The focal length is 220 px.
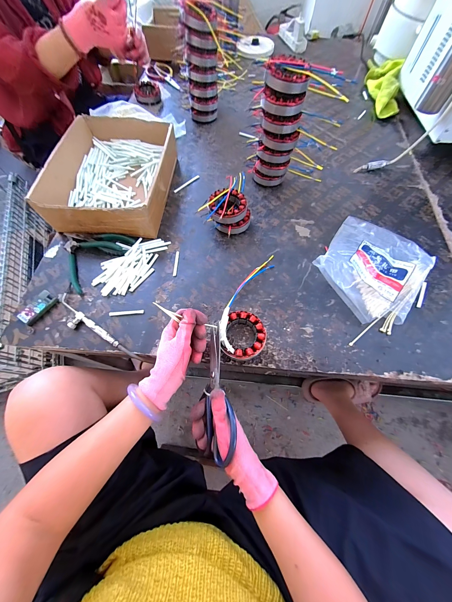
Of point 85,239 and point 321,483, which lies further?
point 85,239

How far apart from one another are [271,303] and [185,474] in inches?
14.40

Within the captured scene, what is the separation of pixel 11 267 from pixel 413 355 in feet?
3.675

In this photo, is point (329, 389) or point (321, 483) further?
point (329, 389)

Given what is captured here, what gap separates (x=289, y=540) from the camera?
0.886 ft

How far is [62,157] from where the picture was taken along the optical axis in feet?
1.647

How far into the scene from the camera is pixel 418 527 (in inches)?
13.16

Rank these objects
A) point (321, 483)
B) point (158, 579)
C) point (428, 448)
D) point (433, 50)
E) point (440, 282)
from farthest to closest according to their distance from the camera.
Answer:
1. point (428, 448)
2. point (433, 50)
3. point (440, 282)
4. point (321, 483)
5. point (158, 579)

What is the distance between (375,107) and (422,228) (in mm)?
522

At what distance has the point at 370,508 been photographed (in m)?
0.368

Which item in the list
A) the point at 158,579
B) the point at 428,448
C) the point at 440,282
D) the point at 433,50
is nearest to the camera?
the point at 158,579

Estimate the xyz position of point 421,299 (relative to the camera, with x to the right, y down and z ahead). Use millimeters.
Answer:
(397, -4, 450)

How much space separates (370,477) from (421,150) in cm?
87.3

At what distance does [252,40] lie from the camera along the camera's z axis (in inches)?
36.09

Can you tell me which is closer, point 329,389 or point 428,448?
point 329,389

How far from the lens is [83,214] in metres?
0.451

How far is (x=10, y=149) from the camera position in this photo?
2.638 feet

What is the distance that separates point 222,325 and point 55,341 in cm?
30.8

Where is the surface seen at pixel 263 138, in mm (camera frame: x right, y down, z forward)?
(85, -367, 499)

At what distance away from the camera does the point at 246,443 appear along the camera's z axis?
1.028 ft

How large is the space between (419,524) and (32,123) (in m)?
1.365

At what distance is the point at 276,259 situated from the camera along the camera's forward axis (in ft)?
1.624

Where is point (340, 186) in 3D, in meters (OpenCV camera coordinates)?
(0.311, -0.312, 0.600)
